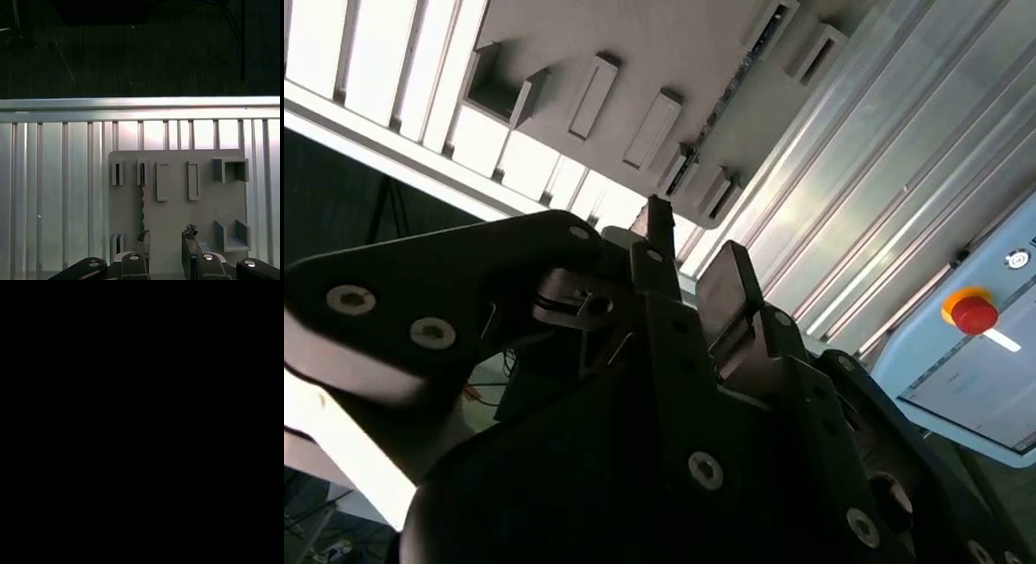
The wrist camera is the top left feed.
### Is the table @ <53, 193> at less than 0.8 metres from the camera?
yes

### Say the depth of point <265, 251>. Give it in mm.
346 millimetres

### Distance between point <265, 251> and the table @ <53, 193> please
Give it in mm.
343 millimetres

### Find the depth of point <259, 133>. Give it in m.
0.360 metres

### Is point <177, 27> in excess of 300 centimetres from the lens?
no

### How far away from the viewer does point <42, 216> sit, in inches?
14.2 inches

